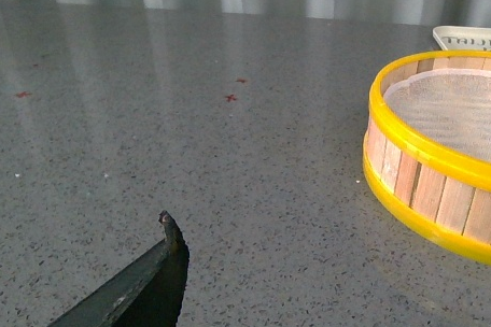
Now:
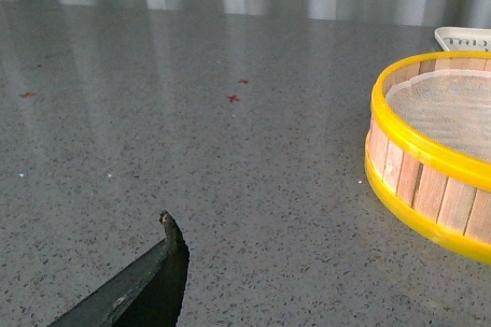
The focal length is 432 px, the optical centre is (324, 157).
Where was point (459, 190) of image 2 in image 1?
[457, 190]
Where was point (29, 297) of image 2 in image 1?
[25, 298]
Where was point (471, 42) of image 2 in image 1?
[469, 41]
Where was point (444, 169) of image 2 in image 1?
[442, 168]
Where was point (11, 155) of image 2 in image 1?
[7, 155]
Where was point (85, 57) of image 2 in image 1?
[82, 56]
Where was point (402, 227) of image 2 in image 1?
[400, 227]
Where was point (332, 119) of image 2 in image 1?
[330, 119]
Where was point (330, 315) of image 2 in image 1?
[327, 316]
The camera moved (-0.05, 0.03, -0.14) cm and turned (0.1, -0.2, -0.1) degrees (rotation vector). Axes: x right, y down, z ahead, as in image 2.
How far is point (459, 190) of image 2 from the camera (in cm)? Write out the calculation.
In image 1: (457, 190)
Lens distortion: small
Corrected for the turn = (457, 190) rotated by (-0.1, 0.2, 0.1) degrees = (459, 191)
Parallax in y = 191 - 190 = 1 px, too small to triangulate
Estimated depth ~ 25.3 cm
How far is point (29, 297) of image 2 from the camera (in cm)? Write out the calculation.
In image 1: (25, 298)
Lens distortion: small
Corrected for the turn = (25, 298) rotated by (-0.1, 0.2, 0.1) degrees = (27, 298)
Parallax in x = 27 - 29 = -2 px, too small to triangulate
Estimated depth ~ 22.9 cm
